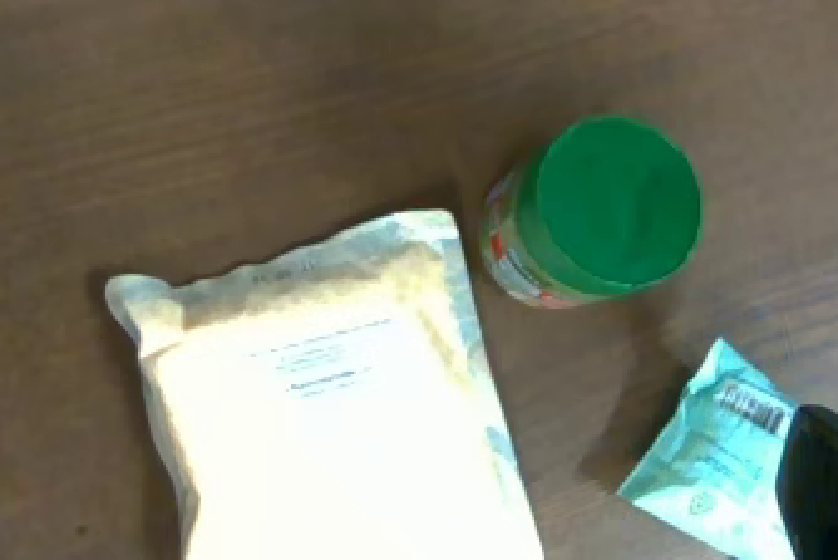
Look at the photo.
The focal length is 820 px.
After giving the photo a quarter turn to the right, is the gripper above or below the teal pouch? -> Above.
If the packet seen at (322, 398) got shoved toward the teal pouch, would it move to the right from the camera's view? -> Yes.
After applying np.flipud to the image, which would appear lower, the packet seen at (322, 398) or the teal pouch? -> The packet.
